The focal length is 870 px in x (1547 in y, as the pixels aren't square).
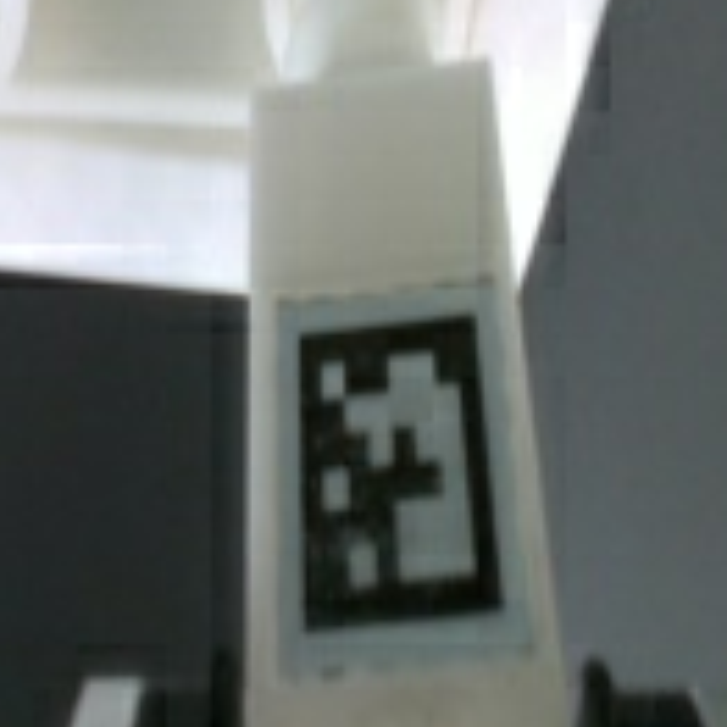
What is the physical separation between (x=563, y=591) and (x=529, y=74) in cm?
16.7

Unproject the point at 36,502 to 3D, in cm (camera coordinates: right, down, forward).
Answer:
(-9.3, 2.2, 24.9)

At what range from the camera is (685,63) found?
0.615 feet

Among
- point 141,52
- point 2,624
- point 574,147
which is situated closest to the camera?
point 141,52

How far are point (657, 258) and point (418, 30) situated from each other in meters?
0.136

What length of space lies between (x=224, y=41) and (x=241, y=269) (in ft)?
0.081

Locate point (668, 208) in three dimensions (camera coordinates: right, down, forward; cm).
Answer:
(7.3, -2.1, 20.9)

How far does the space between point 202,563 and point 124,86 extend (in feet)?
0.455

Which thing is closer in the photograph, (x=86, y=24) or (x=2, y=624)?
(x=86, y=24)

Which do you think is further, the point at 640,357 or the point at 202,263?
the point at 640,357

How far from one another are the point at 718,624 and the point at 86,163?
0.247 metres

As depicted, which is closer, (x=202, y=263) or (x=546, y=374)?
(x=202, y=263)

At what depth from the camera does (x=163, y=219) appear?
15.7 centimetres

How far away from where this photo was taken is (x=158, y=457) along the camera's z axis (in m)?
0.243

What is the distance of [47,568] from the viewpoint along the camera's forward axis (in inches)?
10.45

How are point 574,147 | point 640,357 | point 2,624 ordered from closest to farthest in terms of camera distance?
point 574,147
point 640,357
point 2,624

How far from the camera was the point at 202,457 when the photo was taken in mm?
244

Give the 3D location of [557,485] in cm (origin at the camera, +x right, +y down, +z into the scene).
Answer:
(5.8, 2.0, 26.3)

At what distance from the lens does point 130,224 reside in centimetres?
15.7

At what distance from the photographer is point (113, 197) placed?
153mm

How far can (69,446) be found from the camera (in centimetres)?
23.8

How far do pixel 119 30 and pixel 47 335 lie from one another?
0.080m

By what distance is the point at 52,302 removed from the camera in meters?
0.209
